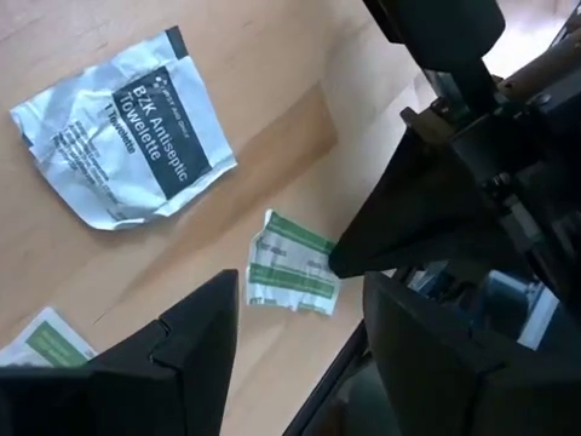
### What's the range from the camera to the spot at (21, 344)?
Approx. 0.101 metres.

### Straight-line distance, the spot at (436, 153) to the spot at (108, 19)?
Approx. 0.122 metres.

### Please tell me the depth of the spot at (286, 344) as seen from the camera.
Approx. 0.187 metres.

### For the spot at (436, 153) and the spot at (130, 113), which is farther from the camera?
The spot at (436, 153).

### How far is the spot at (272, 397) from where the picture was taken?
Approx. 0.188 metres.

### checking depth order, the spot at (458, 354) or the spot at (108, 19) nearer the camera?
The spot at (458, 354).

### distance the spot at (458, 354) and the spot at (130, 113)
Approx. 0.101 metres.

